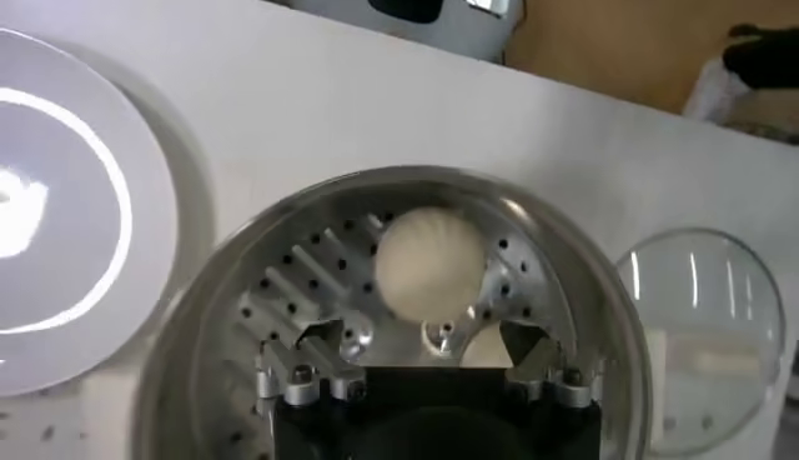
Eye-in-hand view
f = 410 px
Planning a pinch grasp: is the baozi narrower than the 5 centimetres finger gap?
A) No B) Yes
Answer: A) No
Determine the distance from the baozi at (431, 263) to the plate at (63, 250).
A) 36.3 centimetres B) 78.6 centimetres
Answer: A) 36.3 centimetres
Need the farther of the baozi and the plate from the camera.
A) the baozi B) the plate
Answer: B) the plate
